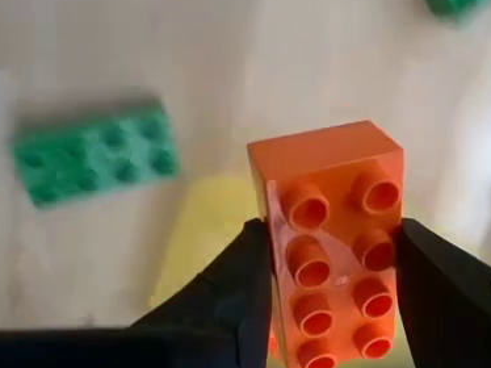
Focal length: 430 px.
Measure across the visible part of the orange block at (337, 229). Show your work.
Actual size ≈ 5.9 cm
Endpoints: (322, 129), (358, 357)
Size in the image = √((358 - 322)² + (357 - 129)²) = 231 px
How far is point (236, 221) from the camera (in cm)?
24.3
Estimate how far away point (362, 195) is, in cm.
8.8
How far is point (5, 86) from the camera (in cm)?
17.7
